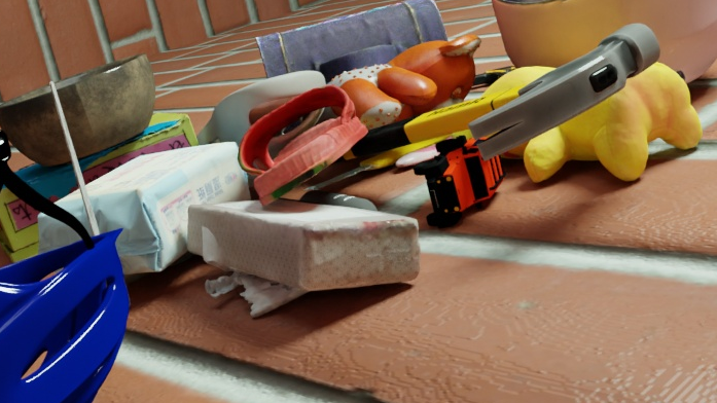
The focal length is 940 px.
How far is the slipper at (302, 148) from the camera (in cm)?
75.7
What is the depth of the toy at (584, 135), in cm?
78.9
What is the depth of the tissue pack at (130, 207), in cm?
78.9
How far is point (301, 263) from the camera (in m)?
0.632
